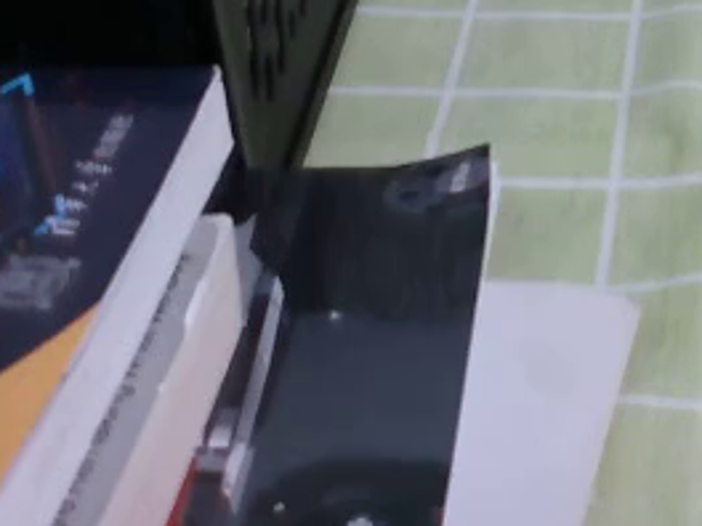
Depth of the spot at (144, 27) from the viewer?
32.9 centimetres
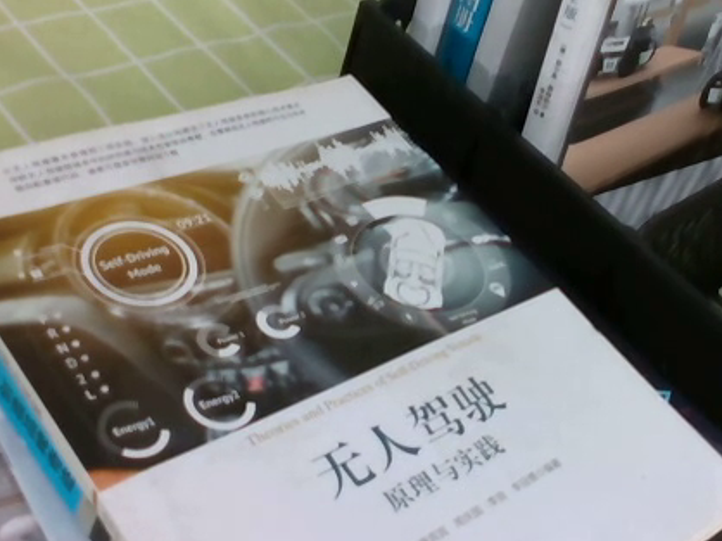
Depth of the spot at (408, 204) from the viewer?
39.8 centimetres
